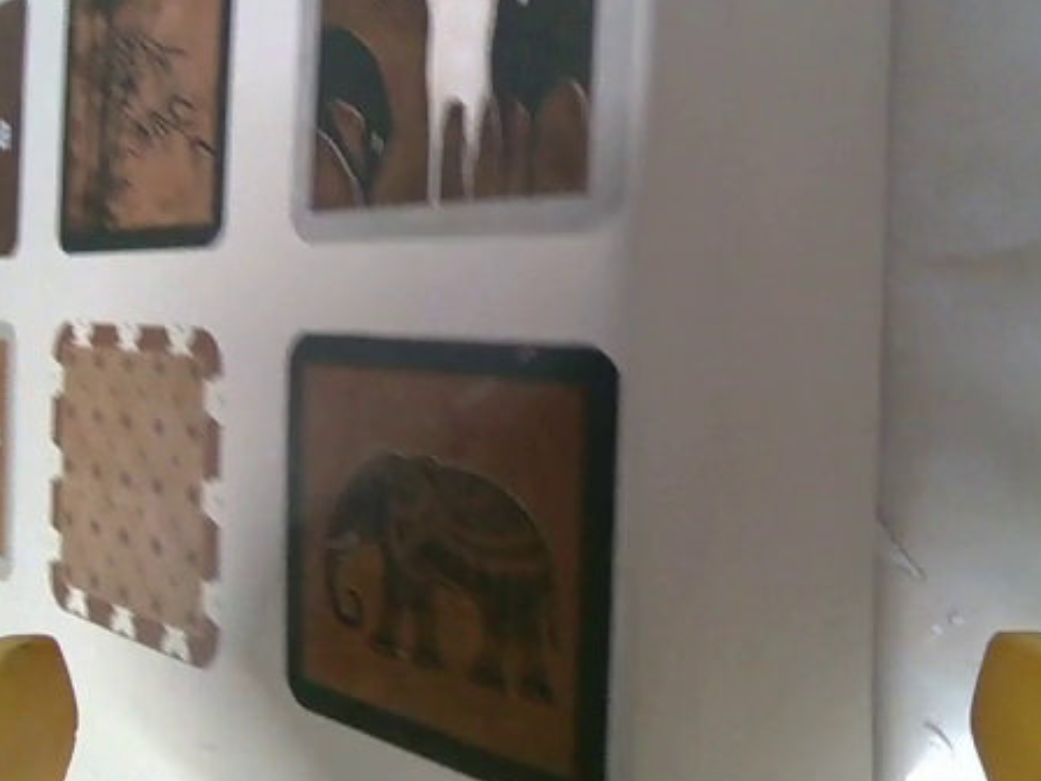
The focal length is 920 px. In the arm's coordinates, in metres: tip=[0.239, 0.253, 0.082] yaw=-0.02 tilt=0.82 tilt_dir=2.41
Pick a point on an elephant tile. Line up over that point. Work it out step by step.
Elephant tile: at (449, 559)
Spot straight below the gripper: (524, 680)
Error right in the image ≈ 0.003 m
Error up in the image ≈ 0.015 m
Image right, in the arm's axes = (cos(yaw), sin(yaw)) = (cos(-0.02), sin(-0.02)) = (1.000, -0.020)
Image up, in the arm's axes = (-sin(yaw), cos(yaw)) = (0.020, 1.000)
Move = error right × image right + error up × image up = 0.003 × (1.000, -0.020) + 0.015 × (0.020, 1.000) = (0.003, 0.015) m
New position = tip + move = (0.239, 0.253) + (0.003, 0.015) = (0.242, 0.268) m
Distance to move = √(0.003² + 0.015²) = 0.015 m
Lined up already (within 0.02 m)? 0.015 < 0.02, so yes
